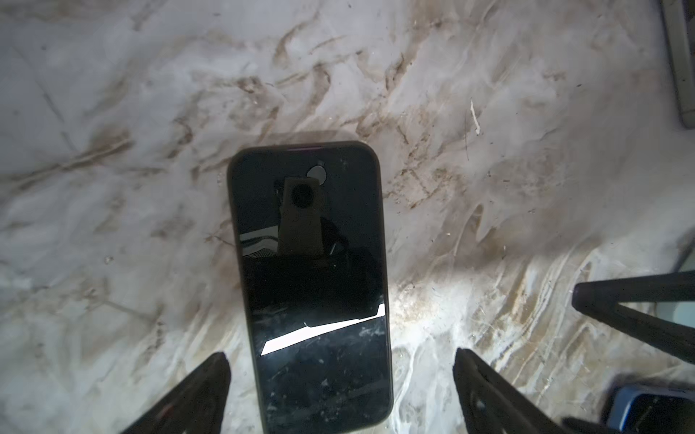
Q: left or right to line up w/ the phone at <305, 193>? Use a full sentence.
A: Horizontally, the phone at <305, 193> is offset from the gripper to the left.
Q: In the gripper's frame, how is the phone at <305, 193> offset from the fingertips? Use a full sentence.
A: The fingertips will meet the phone at <305, 193> after a gripper-frame move of 0.7 inches to the left, 1.9 inches up and 2.1 inches forward.
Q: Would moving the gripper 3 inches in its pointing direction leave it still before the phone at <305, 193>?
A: Nope.
